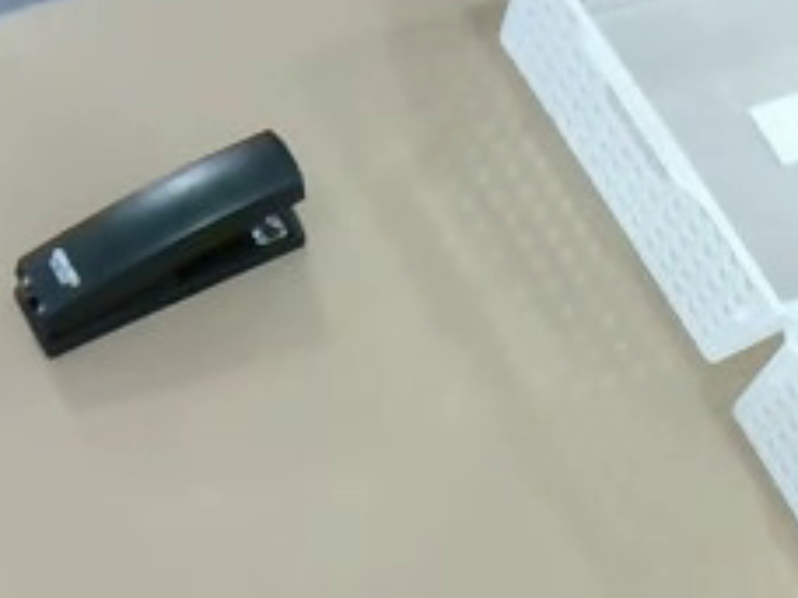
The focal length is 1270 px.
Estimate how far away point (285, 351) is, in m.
0.508
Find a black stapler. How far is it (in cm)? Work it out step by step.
Pixel: (218, 218)
Edges: (22, 305), (303, 179)
Size in the image = √((303 − 22)² + (305 − 179)²) = 308 px
Actual size ≈ 11.7 cm
Depth = focal length × actual size ÷ size in the image = 1270 × 11.7 ÷ 308 = 48.2 cm
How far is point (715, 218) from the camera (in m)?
0.505
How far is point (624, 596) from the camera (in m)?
0.510
